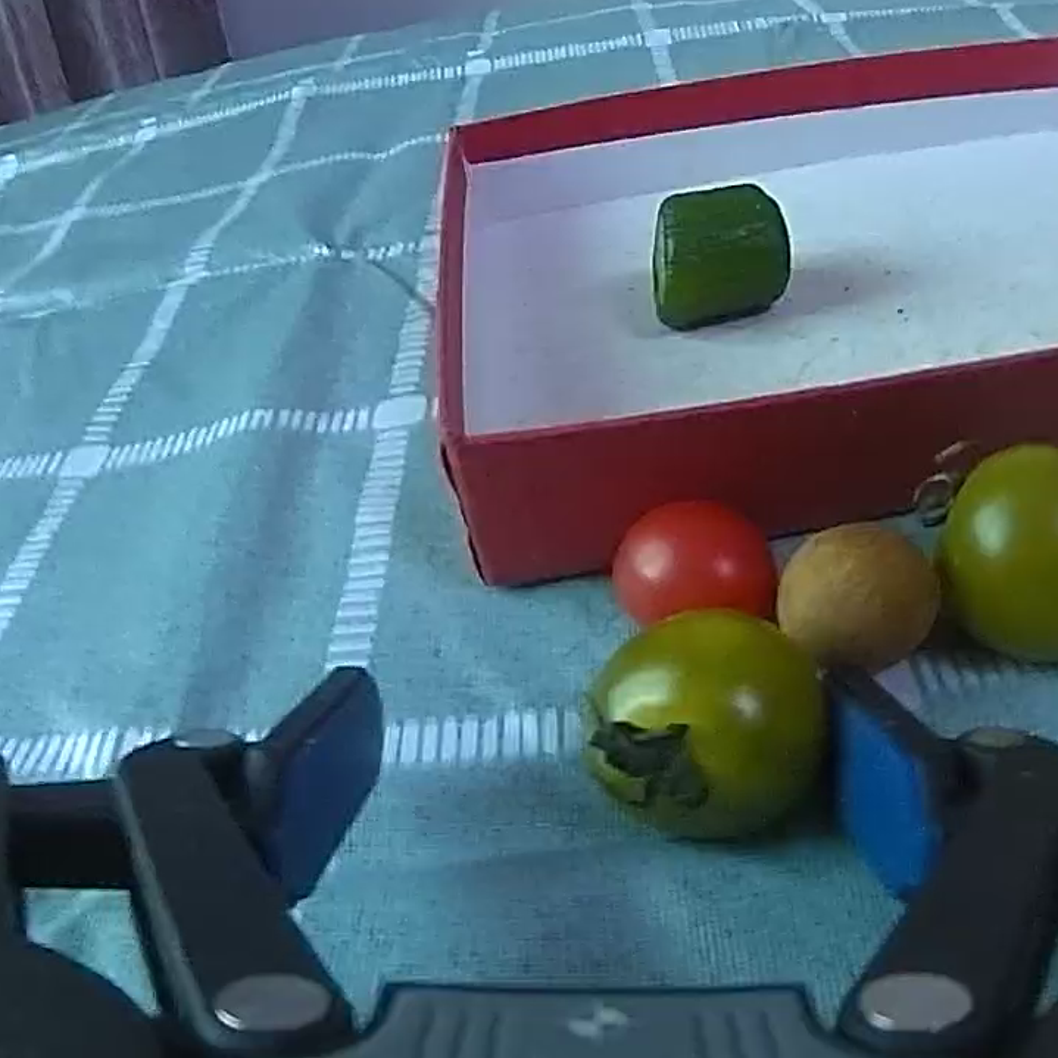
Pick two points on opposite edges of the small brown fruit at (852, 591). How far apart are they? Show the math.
Actual span ~ 2.5 cm
Opposite edges: (802, 545), (915, 648)
Apparent span = sqrt((915 - 802)**2 + (648 - 545)**2) = 153 px
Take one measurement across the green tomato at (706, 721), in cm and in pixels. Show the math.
Actual span ~ 3.1 cm
Opposite edges: (700, 837), (713, 609)
Apparent span = sqrt((713 - 700)**2 + (837 - 609)**2) = 228 px
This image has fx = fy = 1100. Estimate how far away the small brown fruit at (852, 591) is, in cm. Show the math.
Depth = focal length * actual span / apparent span = 1100 * 2.5 / 153 = 18.0 cm
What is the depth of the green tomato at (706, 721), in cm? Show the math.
Depth = focal length * actual span / apparent span = 1100 * 3.1 / 228 = 15.0 cm
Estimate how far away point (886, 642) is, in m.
0.164
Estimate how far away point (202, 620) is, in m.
0.208
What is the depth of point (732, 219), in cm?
26.3
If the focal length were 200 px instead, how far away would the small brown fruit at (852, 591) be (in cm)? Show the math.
Depth = focal length * actual span / apparent span = 200 * 2.5 / 153 = 3.3 cm
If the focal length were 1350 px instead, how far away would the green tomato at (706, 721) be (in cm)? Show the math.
Depth = focal length * actual span / apparent span = 1350 * 3.1 / 228 = 18.4 cm
